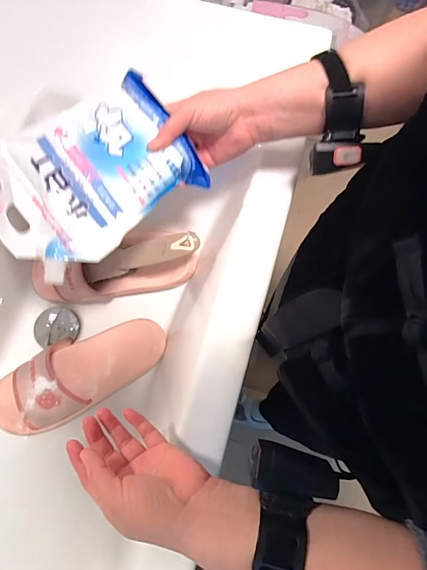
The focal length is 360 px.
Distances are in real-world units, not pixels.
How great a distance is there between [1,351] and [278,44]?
63.3 centimetres

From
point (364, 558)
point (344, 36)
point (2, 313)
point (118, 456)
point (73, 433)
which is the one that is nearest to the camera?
point (364, 558)

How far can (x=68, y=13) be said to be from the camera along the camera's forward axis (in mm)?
579

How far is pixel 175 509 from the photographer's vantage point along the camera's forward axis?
276 mm

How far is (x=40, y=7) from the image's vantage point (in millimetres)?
570

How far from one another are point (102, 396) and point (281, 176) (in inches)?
15.60

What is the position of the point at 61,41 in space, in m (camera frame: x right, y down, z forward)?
(-0.254, -0.410, 0.608)

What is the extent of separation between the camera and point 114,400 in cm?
52.4

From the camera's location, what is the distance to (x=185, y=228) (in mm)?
537

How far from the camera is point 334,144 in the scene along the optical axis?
36.5 cm

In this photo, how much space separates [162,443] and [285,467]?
0.427ft

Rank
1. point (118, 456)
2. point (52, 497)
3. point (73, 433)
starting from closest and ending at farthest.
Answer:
point (118, 456), point (52, 497), point (73, 433)

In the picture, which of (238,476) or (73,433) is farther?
(238,476)

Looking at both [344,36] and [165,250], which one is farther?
[344,36]

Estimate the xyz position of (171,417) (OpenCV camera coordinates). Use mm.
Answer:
(-59, 187, 505)

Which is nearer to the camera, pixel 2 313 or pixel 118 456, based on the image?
pixel 118 456

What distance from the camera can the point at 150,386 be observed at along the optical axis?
1.765 feet

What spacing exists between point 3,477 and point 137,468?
257 millimetres

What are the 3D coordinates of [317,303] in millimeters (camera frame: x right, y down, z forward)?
(79, 14, 263)

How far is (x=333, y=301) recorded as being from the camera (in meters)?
0.257

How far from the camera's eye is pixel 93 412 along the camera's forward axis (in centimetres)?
51.9

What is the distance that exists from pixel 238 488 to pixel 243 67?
0.602 meters
